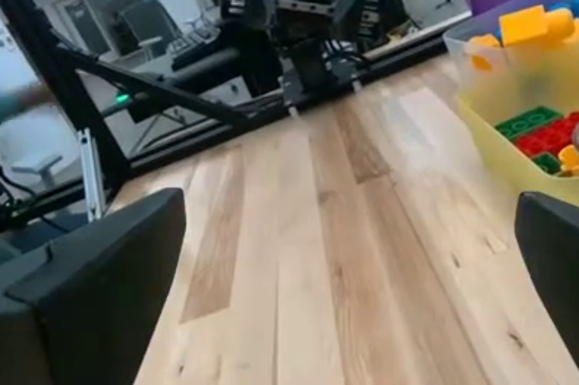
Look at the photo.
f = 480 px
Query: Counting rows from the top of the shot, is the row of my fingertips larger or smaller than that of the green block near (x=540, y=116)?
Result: larger
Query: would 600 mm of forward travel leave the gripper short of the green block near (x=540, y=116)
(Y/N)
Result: N
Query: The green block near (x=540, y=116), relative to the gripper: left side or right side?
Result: right
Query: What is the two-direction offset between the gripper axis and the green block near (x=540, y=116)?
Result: right by 193 mm and down by 83 mm
